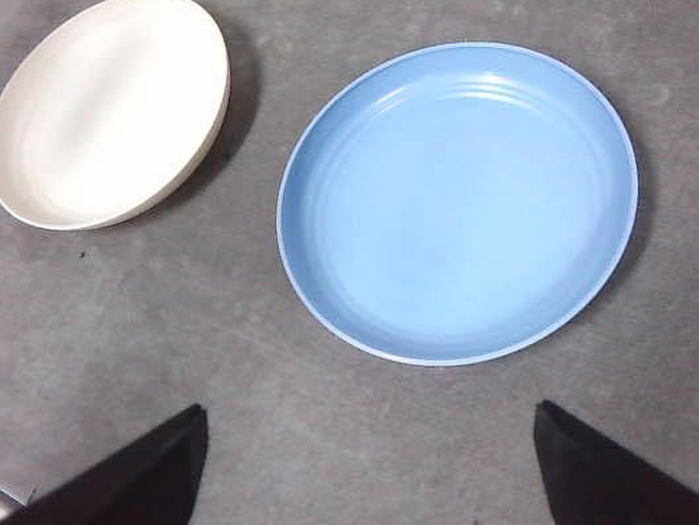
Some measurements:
Looking through the camera, the white plate at (108, 109) is about 467 mm away.
The camera is separated from the blue plate at (459, 200) by 354 mm.
Pixel (49, 141) has a depth from the camera of 468 mm.
